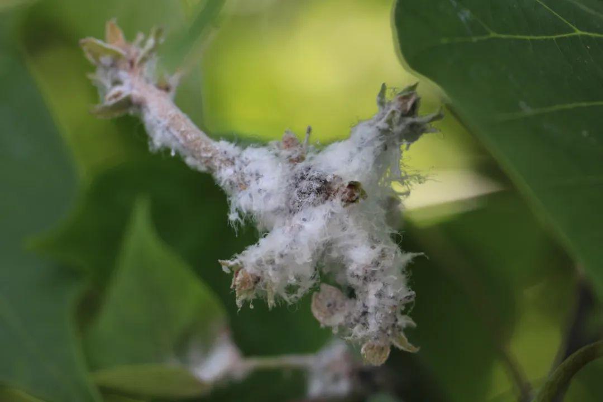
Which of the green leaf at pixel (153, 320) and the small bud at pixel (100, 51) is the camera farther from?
The green leaf

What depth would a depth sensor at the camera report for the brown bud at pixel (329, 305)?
Roughly 115 mm

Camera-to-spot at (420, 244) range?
Roughly 168 mm

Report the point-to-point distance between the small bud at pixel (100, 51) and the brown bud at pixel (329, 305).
Roughly 51 mm

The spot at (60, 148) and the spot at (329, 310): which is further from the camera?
The spot at (60, 148)

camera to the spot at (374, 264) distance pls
Roughly 109 mm

